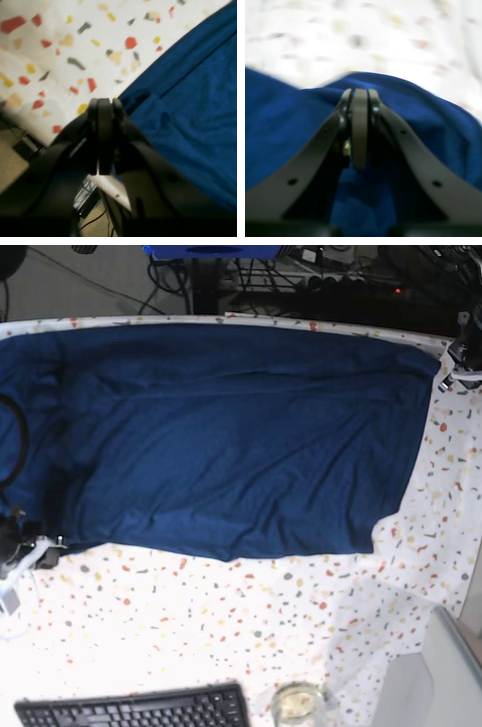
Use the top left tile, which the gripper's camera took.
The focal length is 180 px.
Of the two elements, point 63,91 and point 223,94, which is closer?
point 63,91

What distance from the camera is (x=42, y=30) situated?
15.8 cm

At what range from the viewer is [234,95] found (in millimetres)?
228

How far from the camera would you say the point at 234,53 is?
22.4 centimetres

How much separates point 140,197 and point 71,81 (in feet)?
0.432

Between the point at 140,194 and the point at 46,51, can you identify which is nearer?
the point at 140,194

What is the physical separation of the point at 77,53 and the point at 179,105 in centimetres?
12.4

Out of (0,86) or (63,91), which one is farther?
(63,91)

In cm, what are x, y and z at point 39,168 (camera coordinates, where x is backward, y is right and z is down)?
(-6.5, -3.0, 1.9)

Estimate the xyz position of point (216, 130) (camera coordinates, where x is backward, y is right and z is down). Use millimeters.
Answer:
(-224, 116, 14)

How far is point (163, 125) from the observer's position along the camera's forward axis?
196 millimetres

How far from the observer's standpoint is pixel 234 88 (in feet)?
0.745

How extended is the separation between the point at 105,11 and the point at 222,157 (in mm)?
213

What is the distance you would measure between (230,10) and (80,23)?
177 millimetres

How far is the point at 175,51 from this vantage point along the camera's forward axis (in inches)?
8.01

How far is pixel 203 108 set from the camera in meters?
0.217

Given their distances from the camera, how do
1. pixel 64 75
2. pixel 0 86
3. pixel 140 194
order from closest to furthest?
pixel 140 194
pixel 0 86
pixel 64 75

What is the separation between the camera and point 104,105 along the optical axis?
0.108 metres

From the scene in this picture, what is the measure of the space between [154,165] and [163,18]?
7.18 inches

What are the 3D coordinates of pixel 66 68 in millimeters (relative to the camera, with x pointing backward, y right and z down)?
(-172, -51, -48)

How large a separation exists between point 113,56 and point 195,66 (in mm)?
96

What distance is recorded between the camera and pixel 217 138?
0.225m

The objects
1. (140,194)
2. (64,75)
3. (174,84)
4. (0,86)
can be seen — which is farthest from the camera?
(174,84)
